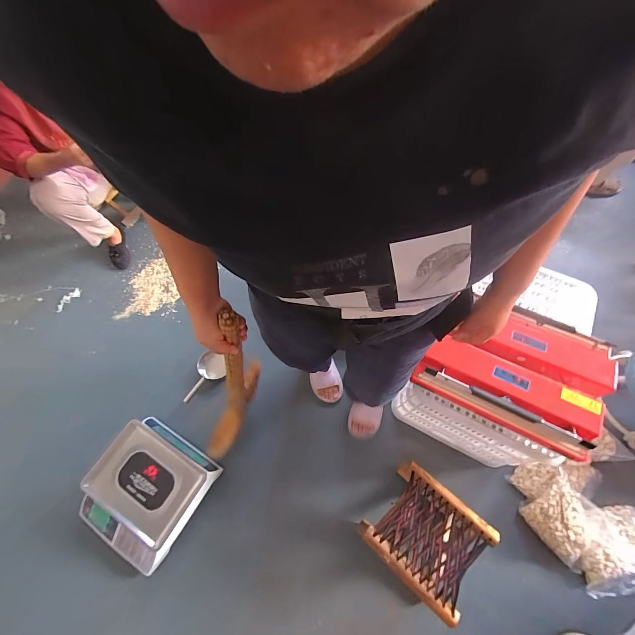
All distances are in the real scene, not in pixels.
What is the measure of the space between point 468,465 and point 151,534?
3.464 ft

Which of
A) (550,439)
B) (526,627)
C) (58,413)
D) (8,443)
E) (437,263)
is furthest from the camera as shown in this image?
(58,413)

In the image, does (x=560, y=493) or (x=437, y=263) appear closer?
(x=437, y=263)

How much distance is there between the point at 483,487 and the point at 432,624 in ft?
1.424

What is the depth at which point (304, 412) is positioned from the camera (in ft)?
3.901

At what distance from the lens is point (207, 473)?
103.6cm

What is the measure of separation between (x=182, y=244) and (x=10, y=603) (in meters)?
1.671

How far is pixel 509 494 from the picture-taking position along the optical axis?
107.6 centimetres

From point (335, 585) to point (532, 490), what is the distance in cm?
70.9

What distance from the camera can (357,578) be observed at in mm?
1006

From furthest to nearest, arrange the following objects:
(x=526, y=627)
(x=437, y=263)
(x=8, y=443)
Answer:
(x=8, y=443) > (x=526, y=627) > (x=437, y=263)

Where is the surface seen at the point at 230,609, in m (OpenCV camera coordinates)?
(-0.299, 1.006, 1.090)

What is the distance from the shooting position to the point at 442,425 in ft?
3.313

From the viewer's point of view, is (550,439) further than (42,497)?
No

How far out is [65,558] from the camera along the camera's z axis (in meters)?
1.344

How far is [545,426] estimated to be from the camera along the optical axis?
760 mm

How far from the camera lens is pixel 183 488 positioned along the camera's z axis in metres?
1.014

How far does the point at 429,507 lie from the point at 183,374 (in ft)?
3.182

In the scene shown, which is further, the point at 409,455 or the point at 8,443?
the point at 8,443

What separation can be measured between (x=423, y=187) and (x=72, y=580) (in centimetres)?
199.0

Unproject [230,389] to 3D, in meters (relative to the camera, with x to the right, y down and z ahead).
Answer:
(-0.194, 0.160, 0.709)

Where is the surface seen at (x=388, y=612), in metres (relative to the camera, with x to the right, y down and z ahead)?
(0.220, 0.911, 0.978)

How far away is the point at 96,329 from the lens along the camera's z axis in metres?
1.367
